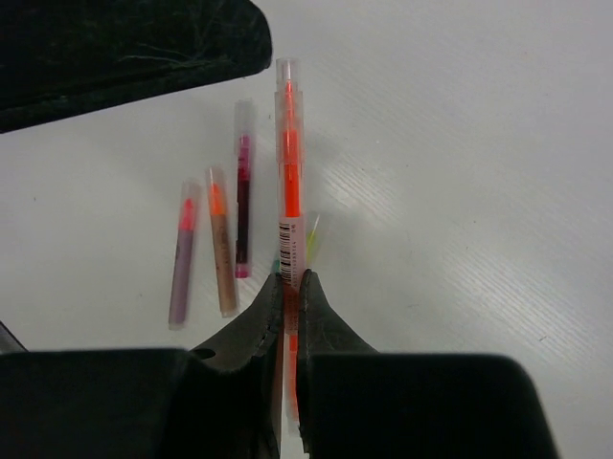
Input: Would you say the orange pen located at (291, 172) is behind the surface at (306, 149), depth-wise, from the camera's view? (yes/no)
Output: no
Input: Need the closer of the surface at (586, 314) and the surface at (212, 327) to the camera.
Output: surface at (586, 314)
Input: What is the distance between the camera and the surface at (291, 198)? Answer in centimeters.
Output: 13.5
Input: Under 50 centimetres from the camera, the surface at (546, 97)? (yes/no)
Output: yes
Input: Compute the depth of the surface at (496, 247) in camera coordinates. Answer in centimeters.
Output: 25.8
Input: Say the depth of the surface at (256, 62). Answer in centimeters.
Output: 8.7
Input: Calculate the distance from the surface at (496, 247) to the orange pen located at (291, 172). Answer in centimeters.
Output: 18.5
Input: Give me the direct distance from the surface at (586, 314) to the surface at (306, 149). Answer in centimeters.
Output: 22.3
